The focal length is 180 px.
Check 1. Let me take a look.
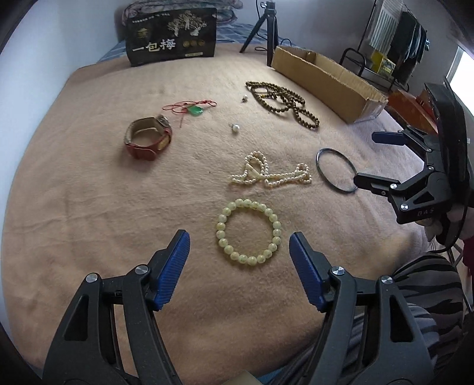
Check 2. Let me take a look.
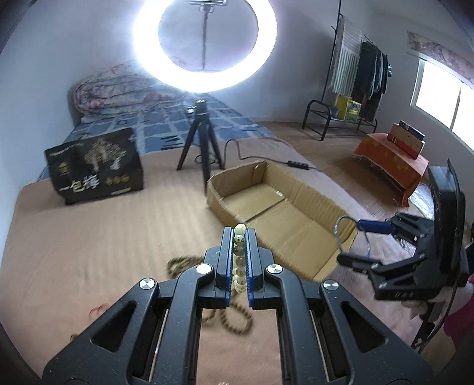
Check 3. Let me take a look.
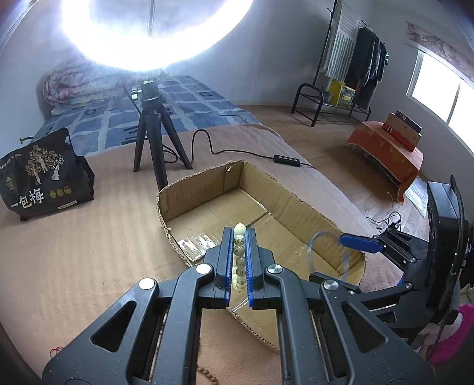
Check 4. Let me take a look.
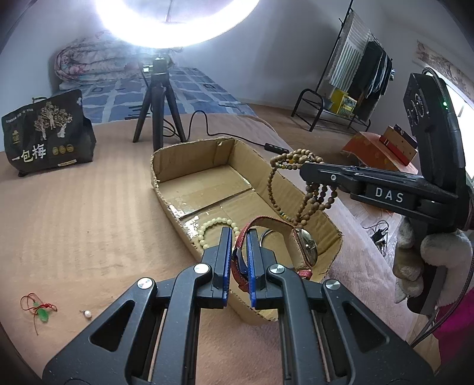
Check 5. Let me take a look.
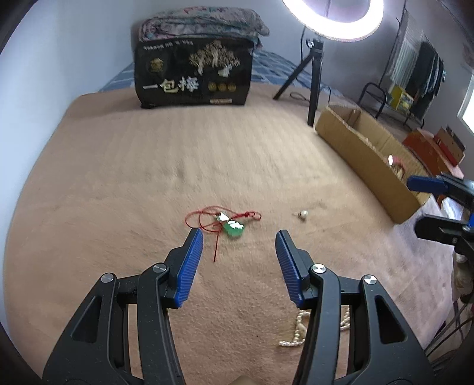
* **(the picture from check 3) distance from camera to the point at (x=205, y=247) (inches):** 9.5
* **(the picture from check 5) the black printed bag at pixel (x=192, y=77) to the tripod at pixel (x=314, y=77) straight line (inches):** 10.1
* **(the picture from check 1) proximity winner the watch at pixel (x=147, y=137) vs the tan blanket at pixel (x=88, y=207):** tan blanket
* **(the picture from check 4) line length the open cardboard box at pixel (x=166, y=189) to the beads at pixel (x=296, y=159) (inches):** 7.9
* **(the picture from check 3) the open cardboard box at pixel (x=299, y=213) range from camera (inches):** 10.5
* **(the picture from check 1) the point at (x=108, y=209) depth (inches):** 5.9
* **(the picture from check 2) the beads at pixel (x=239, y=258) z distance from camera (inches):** 4.5
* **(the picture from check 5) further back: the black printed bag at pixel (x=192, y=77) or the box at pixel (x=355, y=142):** black printed bag
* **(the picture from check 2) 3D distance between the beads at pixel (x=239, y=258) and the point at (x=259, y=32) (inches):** 14.3
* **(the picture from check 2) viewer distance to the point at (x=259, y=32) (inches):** 9.8
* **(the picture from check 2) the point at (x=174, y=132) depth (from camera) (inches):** 27.1
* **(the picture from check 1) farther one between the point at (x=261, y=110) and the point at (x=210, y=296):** point at (x=261, y=110)
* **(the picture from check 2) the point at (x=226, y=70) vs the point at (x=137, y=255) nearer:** point at (x=137, y=255)
